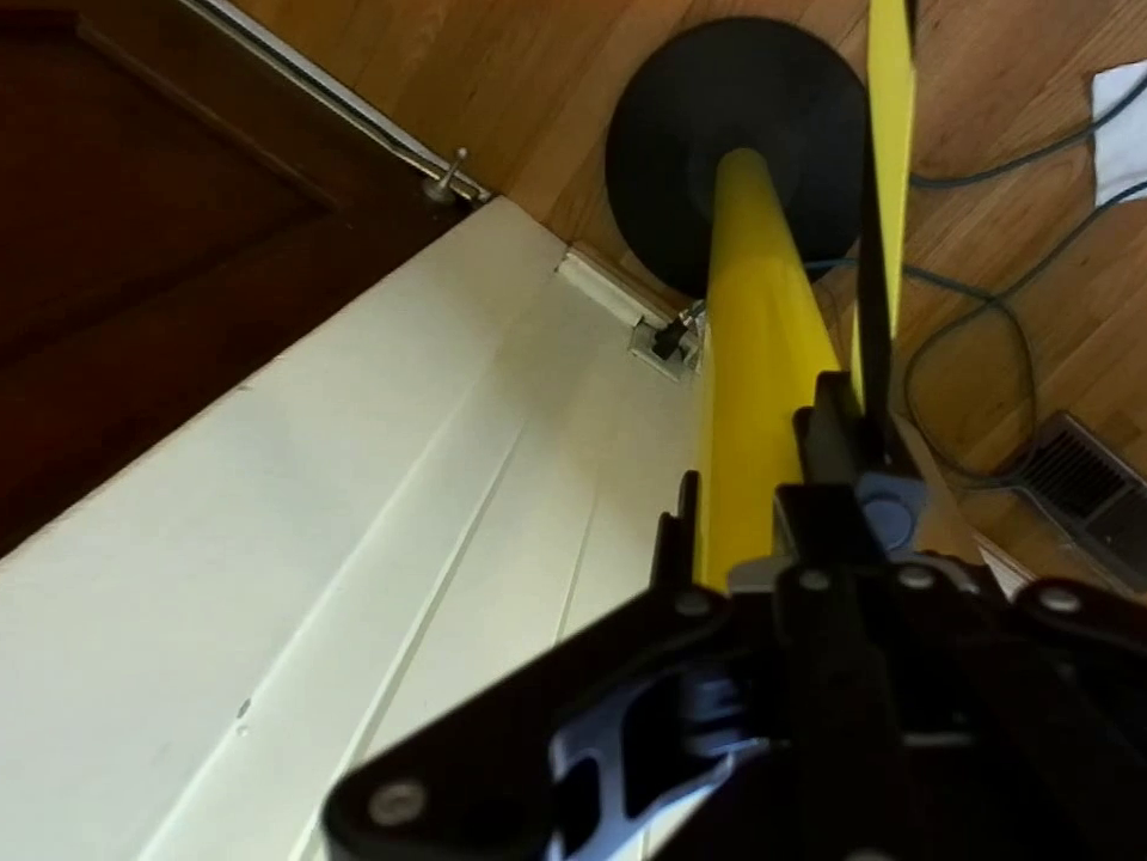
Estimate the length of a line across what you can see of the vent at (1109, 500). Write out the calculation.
True size ≈ 13.3 cm
Endpoints: (1075, 541), (1134, 472)
Apparent size = √((1134 − 1075)² + (541 − 472)²) = 91 px
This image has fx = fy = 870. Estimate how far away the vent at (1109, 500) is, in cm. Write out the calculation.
Distance = focal length × true size ÷ apparent size = 870 × 13.3 ÷ 91 = 127.2 cm
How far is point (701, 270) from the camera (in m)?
1.208
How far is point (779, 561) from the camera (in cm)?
15.4
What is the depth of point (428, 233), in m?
1.027
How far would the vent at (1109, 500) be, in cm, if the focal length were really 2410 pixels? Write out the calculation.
Distance = focal length × true size ÷ apparent size = 2410 × 13.3 ÷ 91 = 352.2 cm
